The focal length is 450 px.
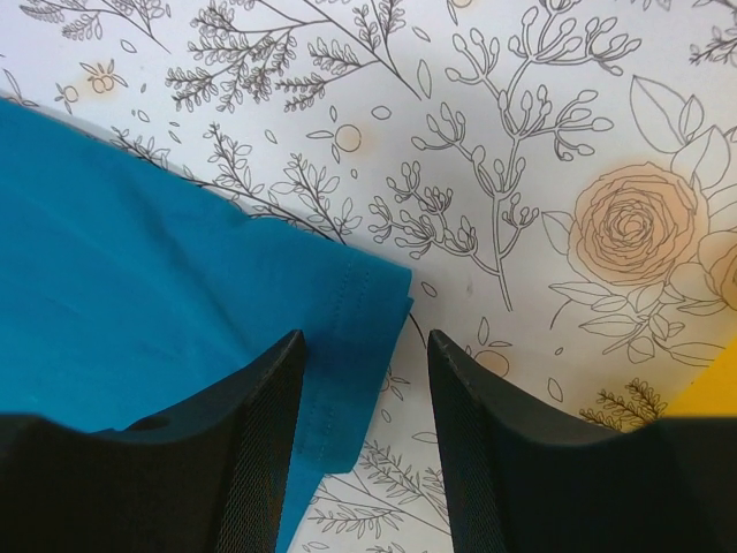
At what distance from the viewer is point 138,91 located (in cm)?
16.2

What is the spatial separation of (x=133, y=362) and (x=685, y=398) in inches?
8.25

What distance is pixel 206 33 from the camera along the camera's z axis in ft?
0.502

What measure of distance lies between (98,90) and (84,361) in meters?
0.112

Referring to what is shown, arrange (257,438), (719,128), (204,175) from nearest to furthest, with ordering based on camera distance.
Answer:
(257,438)
(719,128)
(204,175)

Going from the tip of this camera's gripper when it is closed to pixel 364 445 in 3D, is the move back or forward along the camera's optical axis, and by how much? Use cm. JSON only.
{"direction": "forward", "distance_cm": 3.2}

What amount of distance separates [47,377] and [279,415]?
15.7 cm

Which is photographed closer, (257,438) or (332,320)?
(257,438)

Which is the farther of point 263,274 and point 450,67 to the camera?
point 263,274

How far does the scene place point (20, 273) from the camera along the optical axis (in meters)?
0.187

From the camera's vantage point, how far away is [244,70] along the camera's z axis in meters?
0.153

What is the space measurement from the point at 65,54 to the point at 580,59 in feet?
0.585

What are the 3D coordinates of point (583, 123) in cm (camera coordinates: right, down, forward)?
(6.6, -4.8, 13.8)

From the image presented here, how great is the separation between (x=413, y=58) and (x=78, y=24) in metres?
0.122

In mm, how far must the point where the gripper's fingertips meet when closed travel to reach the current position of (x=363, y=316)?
12

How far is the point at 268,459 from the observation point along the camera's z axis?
96mm

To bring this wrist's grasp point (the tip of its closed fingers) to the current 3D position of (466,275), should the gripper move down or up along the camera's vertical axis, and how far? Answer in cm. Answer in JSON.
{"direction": "up", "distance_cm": 2.1}

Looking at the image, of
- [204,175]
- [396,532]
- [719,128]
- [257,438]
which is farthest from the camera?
[396,532]

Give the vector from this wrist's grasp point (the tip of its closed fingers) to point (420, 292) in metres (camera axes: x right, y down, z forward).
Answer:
(0.020, -0.015, 0.012)

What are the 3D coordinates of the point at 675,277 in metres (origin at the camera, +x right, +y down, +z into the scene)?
(0.098, -0.001, 0.144)

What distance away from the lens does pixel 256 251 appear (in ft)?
0.530

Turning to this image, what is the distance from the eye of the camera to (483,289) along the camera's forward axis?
15.7 centimetres

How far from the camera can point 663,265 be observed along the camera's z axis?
0.471 ft

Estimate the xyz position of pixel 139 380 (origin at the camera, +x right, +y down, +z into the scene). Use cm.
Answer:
(-9.8, 4.2, 19.1)

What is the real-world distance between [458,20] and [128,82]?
118 mm

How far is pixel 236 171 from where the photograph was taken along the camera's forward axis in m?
0.163
